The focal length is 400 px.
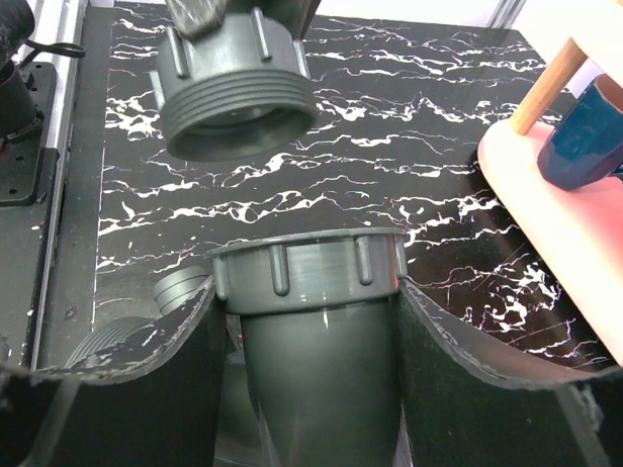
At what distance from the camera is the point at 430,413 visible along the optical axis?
0.101 m

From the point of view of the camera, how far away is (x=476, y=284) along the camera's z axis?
397 mm

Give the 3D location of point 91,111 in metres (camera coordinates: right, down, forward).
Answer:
(-0.244, -0.135, 0.441)

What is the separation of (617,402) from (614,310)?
433mm

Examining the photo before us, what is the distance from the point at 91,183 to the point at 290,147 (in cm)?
21.0

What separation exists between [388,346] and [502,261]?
0.354m

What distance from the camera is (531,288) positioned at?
16.03 inches

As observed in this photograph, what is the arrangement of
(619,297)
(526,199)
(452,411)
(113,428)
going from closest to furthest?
(113,428)
(452,411)
(619,297)
(526,199)

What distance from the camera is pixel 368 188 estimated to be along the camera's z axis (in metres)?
0.444

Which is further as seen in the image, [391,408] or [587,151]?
[587,151]

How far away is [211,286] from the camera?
0.430ft

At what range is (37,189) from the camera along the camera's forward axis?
0.367 m

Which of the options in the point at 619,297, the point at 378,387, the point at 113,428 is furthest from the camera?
the point at 619,297

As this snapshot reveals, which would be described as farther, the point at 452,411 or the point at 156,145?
the point at 156,145

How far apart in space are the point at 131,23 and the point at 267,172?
309 millimetres

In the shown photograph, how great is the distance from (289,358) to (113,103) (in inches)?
17.34

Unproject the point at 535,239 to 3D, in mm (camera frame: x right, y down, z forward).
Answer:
(244, 6, 423)

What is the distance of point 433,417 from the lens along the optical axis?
9.9 centimetres

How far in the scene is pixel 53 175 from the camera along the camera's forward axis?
1.246 feet

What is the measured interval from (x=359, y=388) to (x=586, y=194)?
478mm

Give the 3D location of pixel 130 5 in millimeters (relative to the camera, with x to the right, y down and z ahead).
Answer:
(-254, -321, 557)

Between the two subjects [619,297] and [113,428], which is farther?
[619,297]

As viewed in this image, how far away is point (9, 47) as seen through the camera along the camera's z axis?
31.7 cm
